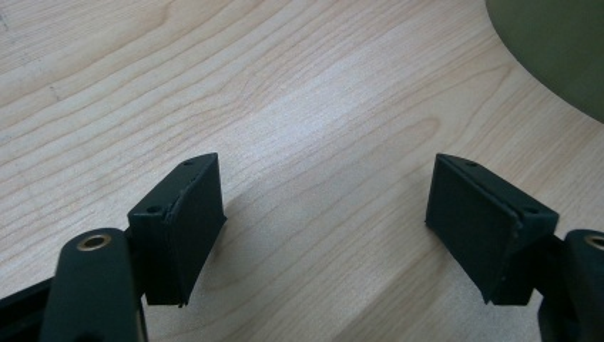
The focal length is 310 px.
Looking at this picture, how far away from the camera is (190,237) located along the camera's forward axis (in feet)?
0.231

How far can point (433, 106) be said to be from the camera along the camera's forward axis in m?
0.126

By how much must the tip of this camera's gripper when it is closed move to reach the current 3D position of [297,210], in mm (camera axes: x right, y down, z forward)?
(-11, 6, -8)

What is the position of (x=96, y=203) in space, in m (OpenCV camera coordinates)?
(-0.072, 0.011, 0.107)

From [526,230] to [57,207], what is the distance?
0.137 meters

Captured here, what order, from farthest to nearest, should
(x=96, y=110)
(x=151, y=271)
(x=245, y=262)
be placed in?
(x=96, y=110) > (x=245, y=262) > (x=151, y=271)

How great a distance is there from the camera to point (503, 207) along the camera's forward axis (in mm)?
65

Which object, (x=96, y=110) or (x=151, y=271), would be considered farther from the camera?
(x=96, y=110)

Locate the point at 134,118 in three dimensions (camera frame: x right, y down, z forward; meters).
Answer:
(-0.067, -0.021, 0.123)

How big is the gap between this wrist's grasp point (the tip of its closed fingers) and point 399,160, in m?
0.029

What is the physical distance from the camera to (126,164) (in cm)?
11.4

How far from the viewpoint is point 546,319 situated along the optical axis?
0.204ft

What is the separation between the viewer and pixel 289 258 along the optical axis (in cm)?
9.9

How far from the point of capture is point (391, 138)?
11.9 centimetres

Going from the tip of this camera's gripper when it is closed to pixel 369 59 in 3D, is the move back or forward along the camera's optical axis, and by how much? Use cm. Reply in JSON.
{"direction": "forward", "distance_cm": 2.4}

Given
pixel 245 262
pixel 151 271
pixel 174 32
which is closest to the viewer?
pixel 151 271

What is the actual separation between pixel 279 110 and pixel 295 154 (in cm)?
2.2

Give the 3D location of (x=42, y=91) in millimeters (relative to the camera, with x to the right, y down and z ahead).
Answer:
(-110, -34, 129)

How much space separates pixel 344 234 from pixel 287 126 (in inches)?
1.86

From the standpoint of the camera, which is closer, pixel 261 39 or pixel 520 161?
pixel 520 161

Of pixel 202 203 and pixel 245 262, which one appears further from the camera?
pixel 245 262

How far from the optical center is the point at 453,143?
0.118m

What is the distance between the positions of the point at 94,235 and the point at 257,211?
51mm

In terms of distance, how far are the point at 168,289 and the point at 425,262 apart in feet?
0.246

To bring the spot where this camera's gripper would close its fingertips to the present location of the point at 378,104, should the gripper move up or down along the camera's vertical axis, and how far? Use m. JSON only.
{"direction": "up", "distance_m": 0.035}

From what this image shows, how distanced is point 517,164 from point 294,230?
0.283 feet

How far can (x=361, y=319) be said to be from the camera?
91mm
